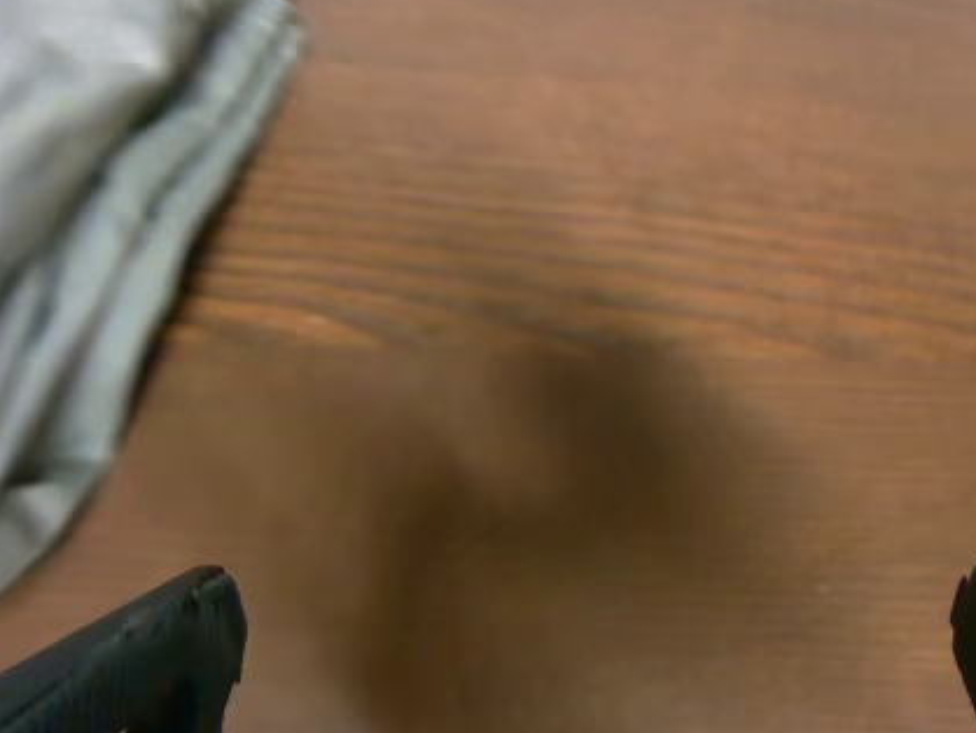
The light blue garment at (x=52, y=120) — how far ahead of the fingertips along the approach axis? 6.4 inches
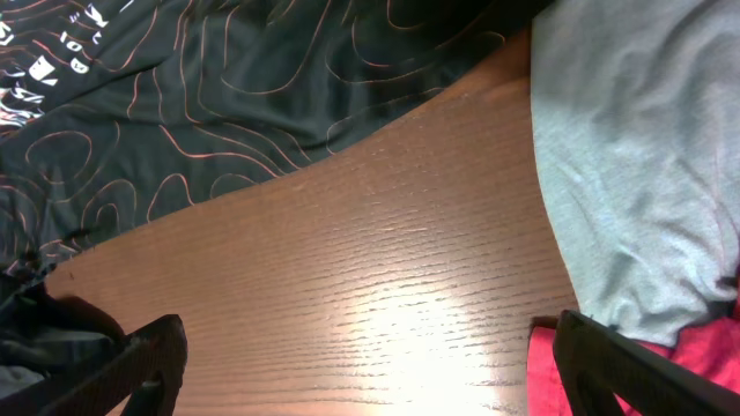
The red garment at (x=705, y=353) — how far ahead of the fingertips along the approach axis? 2.4 inches
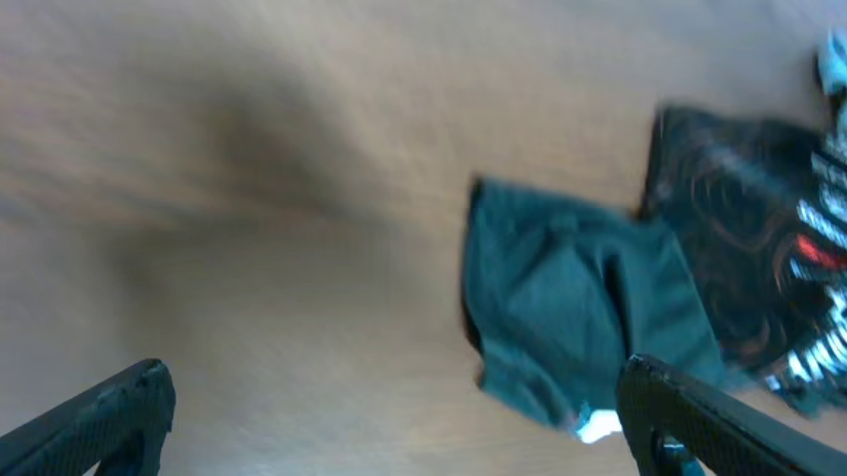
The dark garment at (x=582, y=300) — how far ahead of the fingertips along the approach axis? 6.5 inches
